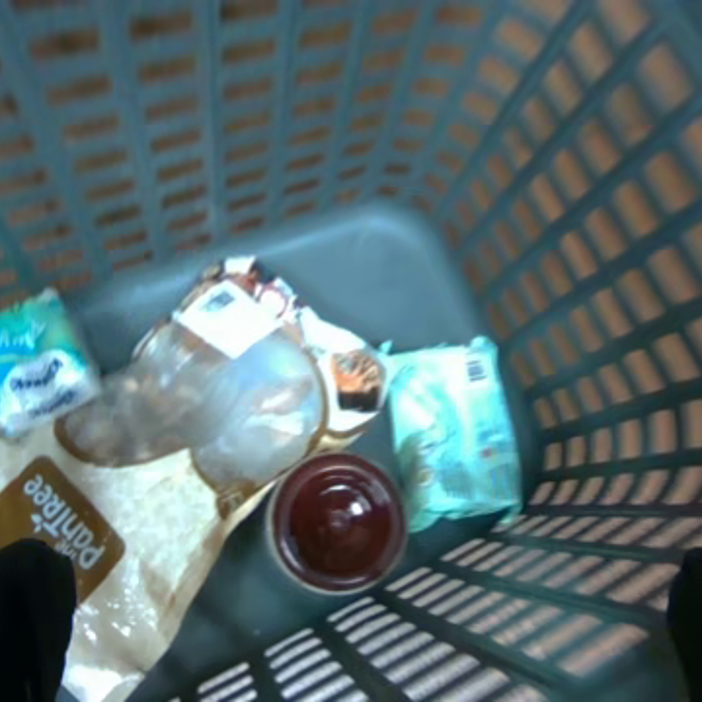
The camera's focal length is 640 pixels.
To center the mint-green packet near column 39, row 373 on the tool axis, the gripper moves 6.4 in to the left and 3.1 in down.
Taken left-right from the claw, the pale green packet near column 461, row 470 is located 2.2 in to the right.
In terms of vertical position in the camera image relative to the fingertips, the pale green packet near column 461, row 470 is further up.
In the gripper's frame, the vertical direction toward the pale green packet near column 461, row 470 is down.
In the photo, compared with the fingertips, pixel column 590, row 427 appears higher.
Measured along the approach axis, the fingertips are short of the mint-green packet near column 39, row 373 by 8.3 in.
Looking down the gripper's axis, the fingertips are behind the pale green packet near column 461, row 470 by 9.1 in.
